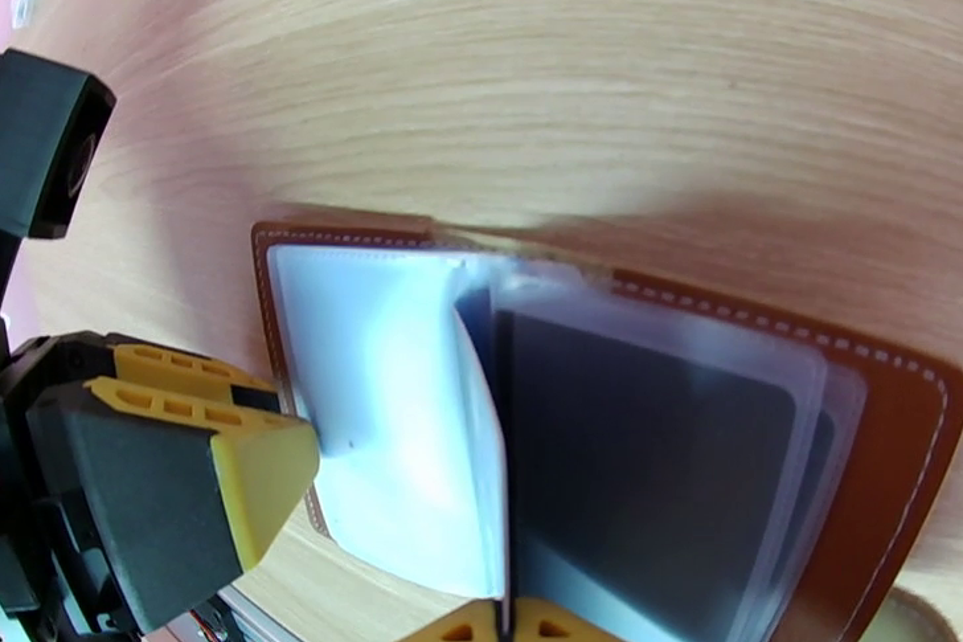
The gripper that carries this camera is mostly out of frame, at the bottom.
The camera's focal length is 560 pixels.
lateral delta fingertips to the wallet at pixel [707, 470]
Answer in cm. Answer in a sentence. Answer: Measured left/right from the fingertips, the wallet at pixel [707, 470] sits 3.6 cm right.
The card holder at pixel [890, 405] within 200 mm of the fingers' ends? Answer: yes
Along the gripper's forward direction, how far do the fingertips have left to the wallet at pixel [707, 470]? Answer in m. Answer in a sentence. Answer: The remaining forward travel before the fingers are even with the wallet at pixel [707, 470] is 0.017 m.
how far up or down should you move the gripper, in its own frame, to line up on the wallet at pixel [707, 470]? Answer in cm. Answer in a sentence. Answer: The up/down move of the end effector in its own frame that lines it up with the wallet at pixel [707, 470] is 2.1 cm up.
